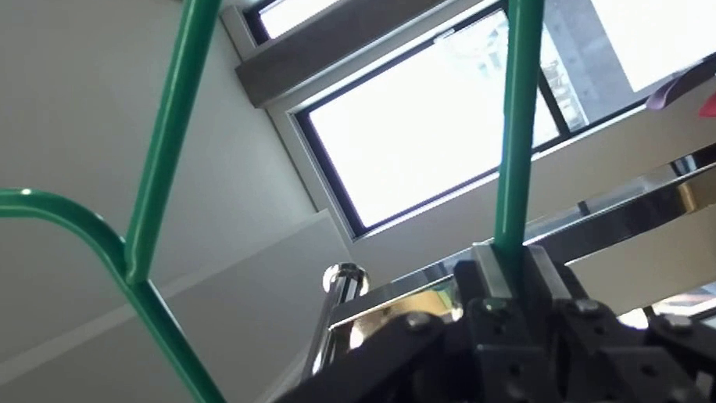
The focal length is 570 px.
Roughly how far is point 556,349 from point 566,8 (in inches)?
163.89

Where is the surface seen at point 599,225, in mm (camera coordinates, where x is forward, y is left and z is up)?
(303, -132, -13)

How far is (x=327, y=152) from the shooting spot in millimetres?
4292

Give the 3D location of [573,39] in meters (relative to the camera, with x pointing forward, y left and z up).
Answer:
(3.816, -1.468, 1.104)

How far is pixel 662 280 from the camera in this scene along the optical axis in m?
3.676

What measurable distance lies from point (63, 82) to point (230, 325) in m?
1.014

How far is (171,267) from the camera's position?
6.741 feet

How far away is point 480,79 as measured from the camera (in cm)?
393.2

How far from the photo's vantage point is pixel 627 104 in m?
3.723

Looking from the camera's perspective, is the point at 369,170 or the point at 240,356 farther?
the point at 369,170

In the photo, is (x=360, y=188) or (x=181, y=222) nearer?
(x=181, y=222)

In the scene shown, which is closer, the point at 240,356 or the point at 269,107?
the point at 240,356

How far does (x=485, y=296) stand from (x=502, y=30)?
4023 mm

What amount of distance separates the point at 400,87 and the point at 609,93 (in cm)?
143.4

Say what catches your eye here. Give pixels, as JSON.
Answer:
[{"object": "green coat hanger", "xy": [524, 91]}]

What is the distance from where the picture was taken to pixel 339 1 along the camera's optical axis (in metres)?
3.815

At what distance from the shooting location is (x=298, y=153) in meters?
4.129

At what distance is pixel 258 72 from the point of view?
4014 mm
